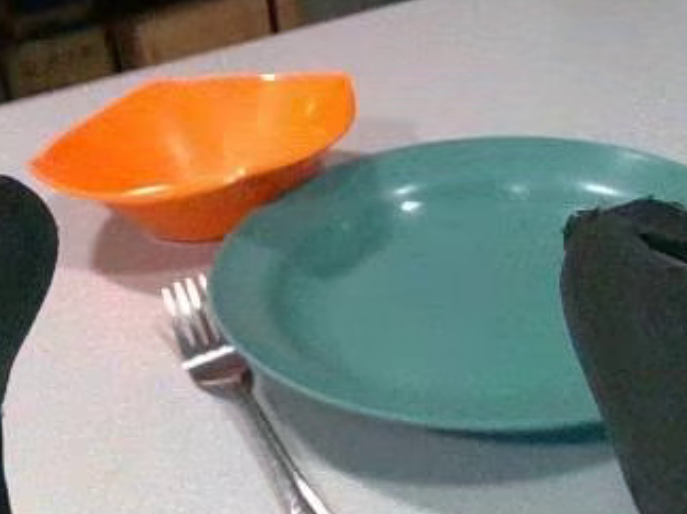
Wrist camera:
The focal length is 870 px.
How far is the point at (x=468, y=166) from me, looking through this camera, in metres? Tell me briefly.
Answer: 0.453 m from the camera.
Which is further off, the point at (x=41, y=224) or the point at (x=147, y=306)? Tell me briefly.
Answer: Farther: the point at (x=147, y=306)
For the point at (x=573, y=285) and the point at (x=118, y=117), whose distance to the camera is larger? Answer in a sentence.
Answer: That's the point at (x=118, y=117).
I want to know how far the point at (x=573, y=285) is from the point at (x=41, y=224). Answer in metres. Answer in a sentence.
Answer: The distance is about 0.061 m.
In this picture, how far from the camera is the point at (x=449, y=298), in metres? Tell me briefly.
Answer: 0.388 m or so.
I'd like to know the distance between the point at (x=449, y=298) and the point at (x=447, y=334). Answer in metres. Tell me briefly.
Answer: Roughly 0.027 m in a straight line.
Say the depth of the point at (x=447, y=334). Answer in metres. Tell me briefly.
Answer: Depth: 0.365 m.
